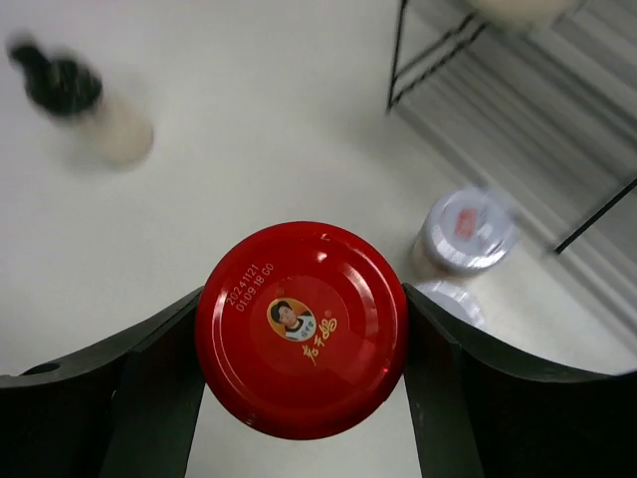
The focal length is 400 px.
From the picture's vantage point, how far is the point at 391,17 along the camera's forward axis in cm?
44.6

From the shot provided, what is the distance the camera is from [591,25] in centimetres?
41.8

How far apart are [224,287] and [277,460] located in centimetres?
27.6

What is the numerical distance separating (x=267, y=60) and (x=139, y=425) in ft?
1.439

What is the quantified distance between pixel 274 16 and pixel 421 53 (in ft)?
0.587

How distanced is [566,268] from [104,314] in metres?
0.437

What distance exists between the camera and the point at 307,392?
0.105 metres

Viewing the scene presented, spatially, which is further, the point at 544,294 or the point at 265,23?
the point at 265,23

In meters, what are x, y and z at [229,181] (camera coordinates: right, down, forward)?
(-0.094, -0.062, 0.407)

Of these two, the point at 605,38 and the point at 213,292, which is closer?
the point at 213,292

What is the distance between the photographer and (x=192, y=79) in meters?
0.447

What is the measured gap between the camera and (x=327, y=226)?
0.403 feet

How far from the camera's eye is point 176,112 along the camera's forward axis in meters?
0.437

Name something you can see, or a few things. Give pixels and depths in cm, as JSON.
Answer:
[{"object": "red-lidded jar", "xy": [301, 330], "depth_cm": 11.1}]

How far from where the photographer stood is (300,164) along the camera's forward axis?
15.95 inches

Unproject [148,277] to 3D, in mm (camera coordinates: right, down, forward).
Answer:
(-170, 35, 387)

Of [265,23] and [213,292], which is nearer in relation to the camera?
[213,292]

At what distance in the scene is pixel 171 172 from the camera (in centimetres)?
41.7
